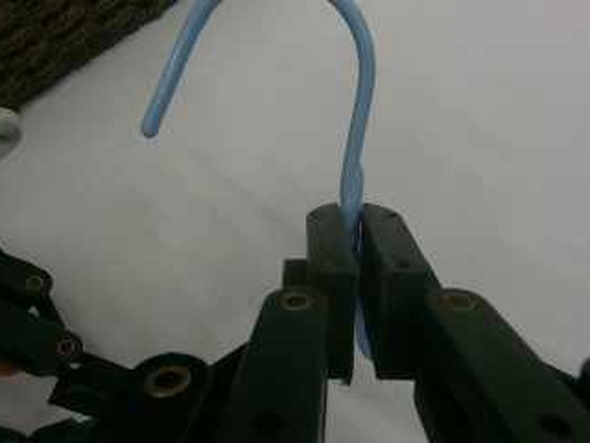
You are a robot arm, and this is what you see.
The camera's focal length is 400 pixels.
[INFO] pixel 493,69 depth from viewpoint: 21.3 centimetres
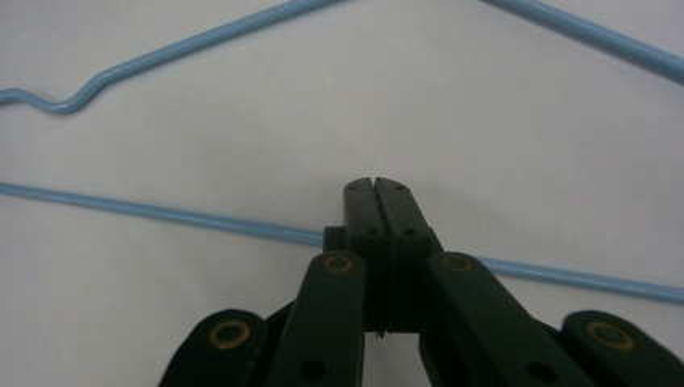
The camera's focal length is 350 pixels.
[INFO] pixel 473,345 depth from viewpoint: 5.3 centimetres
